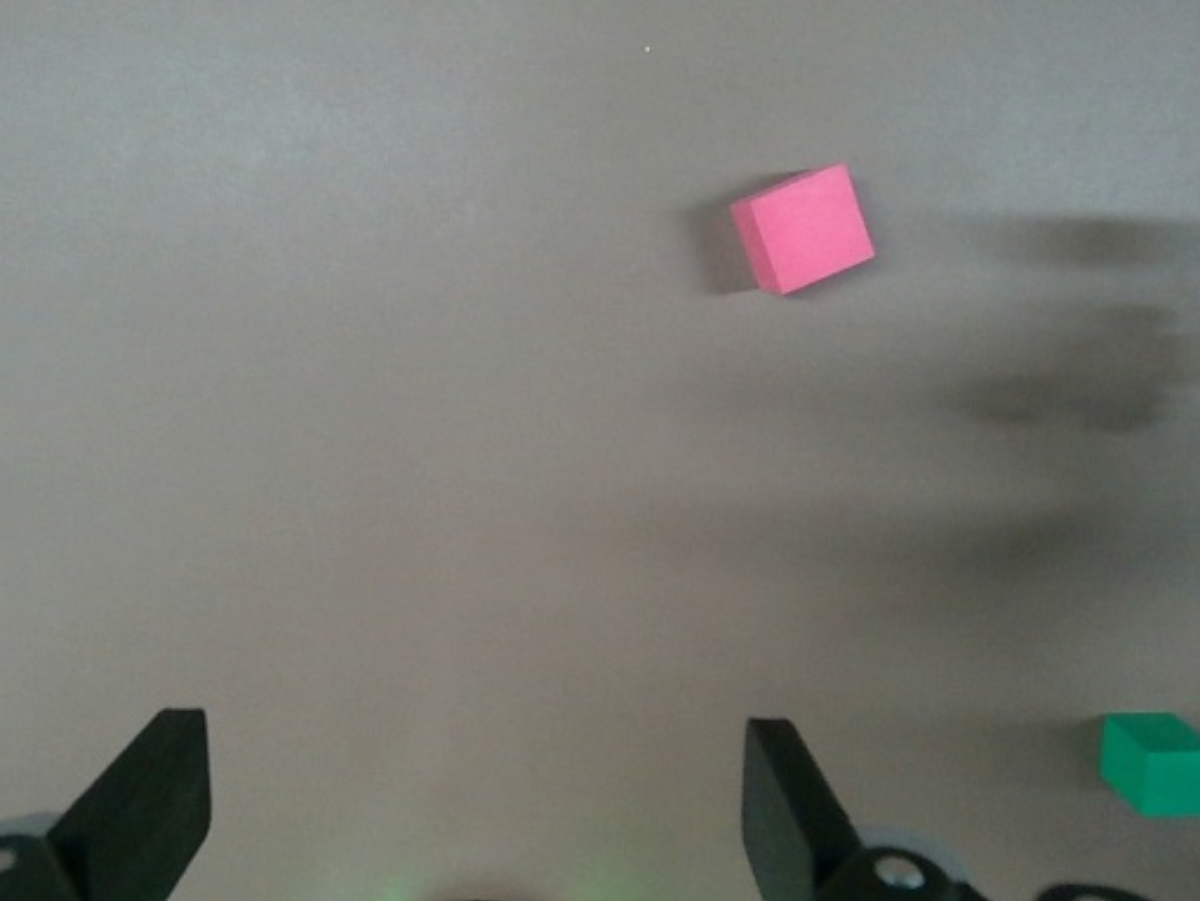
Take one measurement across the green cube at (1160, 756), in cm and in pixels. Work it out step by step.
Actual size ≈ 7.1 cm
Endpoints: (1160, 713), (1160, 817)
Apparent size = 817 − 713 = 104 px
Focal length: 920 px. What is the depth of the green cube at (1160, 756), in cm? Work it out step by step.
Depth = focal length × actual size / apparent size = 920 × 7.1 / 104 = 62.8 cm
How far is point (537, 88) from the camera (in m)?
0.583
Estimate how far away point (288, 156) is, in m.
0.596
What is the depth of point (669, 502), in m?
0.638
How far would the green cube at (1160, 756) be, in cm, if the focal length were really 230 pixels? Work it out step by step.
Depth = focal length × actual size / apparent size = 230 × 7.1 / 104 = 15.7 cm
